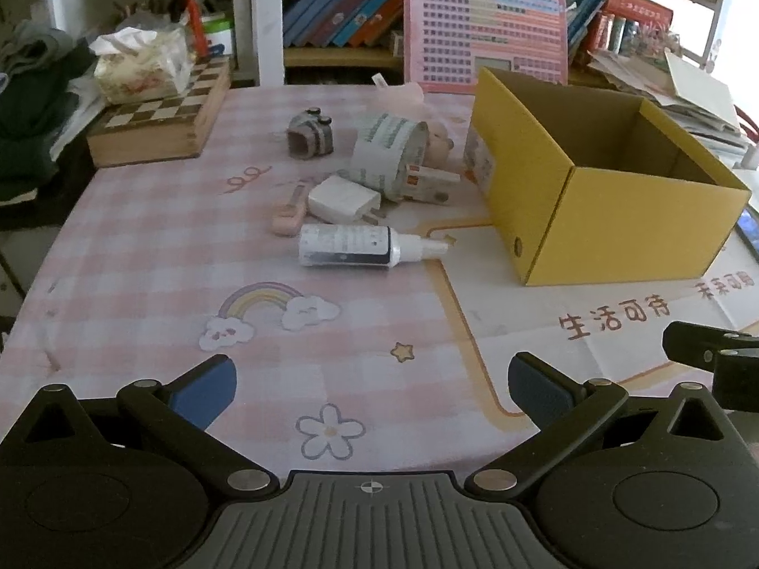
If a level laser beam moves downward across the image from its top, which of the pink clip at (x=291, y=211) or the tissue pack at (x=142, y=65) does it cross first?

the tissue pack

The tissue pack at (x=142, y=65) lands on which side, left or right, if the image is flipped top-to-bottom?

left

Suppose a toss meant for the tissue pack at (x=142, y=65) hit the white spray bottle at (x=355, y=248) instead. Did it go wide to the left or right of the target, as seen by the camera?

right

